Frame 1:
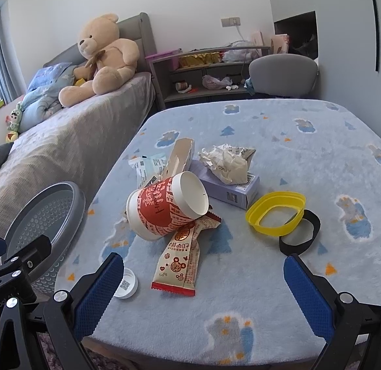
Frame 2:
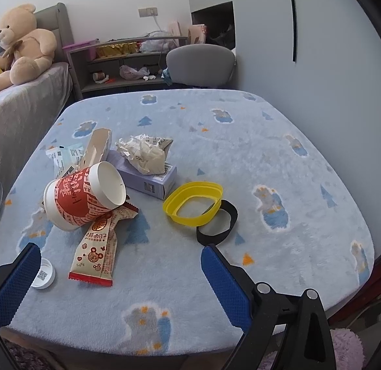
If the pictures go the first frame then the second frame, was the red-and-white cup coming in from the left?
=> no
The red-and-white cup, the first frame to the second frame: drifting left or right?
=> left
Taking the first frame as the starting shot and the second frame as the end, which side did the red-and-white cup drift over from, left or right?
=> right
